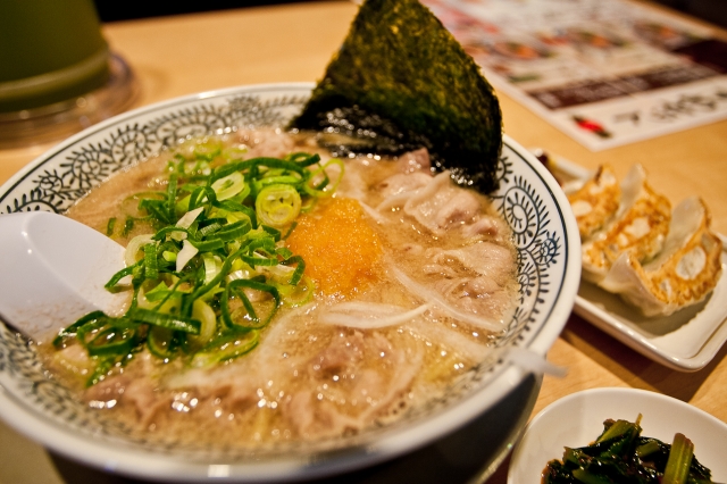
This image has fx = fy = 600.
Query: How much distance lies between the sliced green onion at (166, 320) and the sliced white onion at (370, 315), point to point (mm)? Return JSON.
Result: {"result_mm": 72}
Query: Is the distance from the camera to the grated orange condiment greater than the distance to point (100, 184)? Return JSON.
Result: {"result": false}
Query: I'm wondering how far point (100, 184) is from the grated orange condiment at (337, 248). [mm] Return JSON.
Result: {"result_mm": 130}
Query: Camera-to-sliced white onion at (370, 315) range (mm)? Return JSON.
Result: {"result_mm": 220}
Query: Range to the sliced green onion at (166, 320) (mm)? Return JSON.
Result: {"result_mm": 200}
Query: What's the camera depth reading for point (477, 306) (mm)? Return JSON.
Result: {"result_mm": 220}
